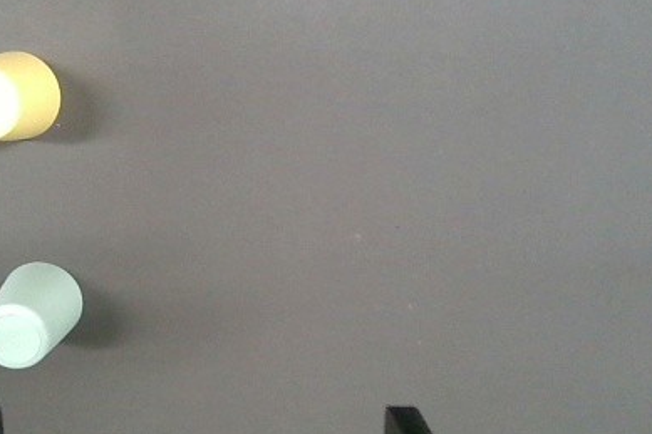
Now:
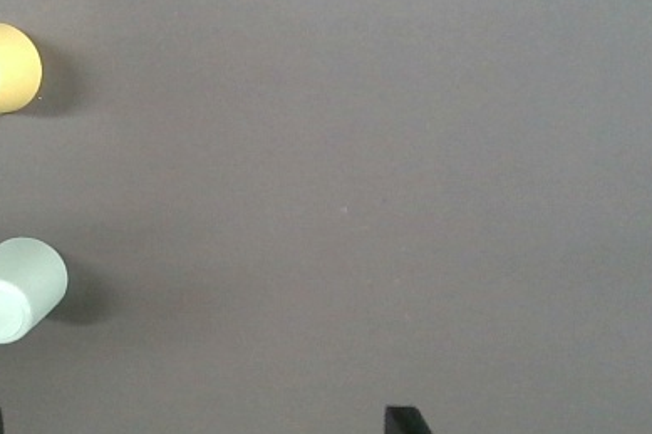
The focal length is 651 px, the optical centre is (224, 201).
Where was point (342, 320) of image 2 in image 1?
[355, 346]
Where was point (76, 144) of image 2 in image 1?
[93, 171]
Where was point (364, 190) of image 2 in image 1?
[377, 216]
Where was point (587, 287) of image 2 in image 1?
[599, 313]
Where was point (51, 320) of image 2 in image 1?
[66, 345]
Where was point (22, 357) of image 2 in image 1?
[38, 382]
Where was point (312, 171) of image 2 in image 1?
[326, 198]
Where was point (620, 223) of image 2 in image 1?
[632, 250]
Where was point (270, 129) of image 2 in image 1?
[285, 156]
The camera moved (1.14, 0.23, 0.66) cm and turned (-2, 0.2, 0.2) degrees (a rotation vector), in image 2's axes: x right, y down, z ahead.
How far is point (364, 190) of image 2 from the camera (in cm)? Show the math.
In image 1: (377, 216)
Lens distortion: small
Corrected for the turn = (377, 216) rotated by (2, -0.2, -0.2) degrees = (375, 193)
Disparity in x = 375 - 364 = 11 px
Pixels from centre = 375 - 224 = 151 px
Depth = (focal length * move right - pixels from centre * move ahead) / disparity = (651 * 1.14 - 151 * 0.66) / 11 = (742.14 - 99.66) / 11 = 642.48 / 11 = 58.4 cm
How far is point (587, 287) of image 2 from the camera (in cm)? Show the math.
In image 1: (599, 313)
Lens distortion: small
Corrected for the turn = (599, 313) rotated by (2, -0.2, -0.2) degrees = (594, 288)
Disparity in x = 594 - 587 = 7 px, too small to triangulate
Depth by eye: about 61.1 cm
